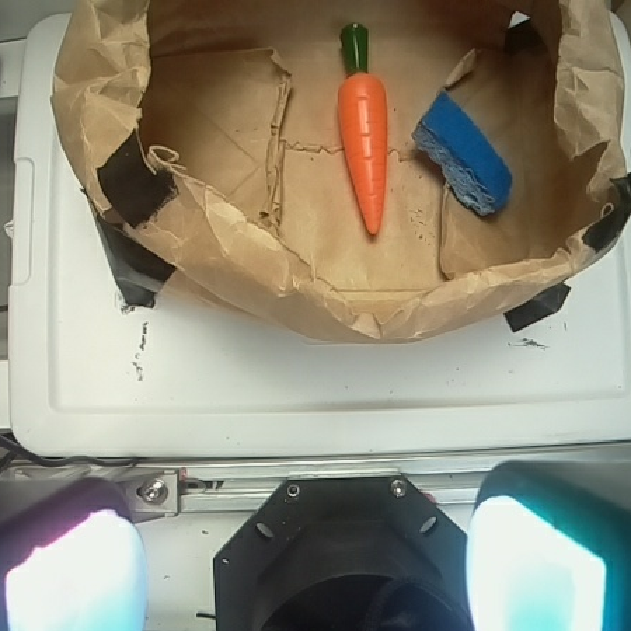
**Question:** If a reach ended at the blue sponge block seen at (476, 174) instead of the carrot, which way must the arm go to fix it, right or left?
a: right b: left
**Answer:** b

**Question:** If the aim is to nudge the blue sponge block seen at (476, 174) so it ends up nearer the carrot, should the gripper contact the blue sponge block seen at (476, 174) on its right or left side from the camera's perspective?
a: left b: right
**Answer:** b

